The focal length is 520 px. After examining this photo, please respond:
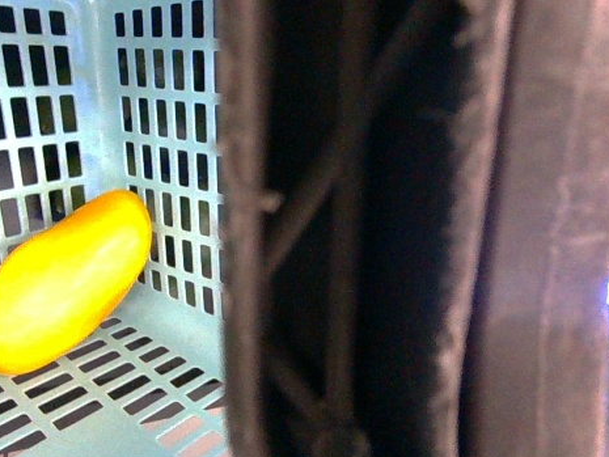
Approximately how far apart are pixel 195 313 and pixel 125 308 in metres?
0.057

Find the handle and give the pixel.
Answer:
(427, 231)

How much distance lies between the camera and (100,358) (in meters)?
0.303

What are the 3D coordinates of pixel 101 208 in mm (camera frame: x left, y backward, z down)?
(118, -309, -11)

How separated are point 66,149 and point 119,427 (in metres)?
0.160

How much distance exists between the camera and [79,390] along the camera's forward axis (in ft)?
0.913

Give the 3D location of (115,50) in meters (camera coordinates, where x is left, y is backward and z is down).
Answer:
(0.106, -0.300, -0.101)

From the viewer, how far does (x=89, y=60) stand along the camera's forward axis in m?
0.305

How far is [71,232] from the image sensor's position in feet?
0.967

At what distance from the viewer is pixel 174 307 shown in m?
0.335

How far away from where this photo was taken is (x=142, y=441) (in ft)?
0.811

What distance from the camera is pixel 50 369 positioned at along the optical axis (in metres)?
0.292

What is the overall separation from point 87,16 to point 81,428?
221 millimetres

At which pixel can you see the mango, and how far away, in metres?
(60, 284), 0.281 metres

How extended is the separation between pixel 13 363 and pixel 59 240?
0.224 ft

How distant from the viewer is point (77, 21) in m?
0.297
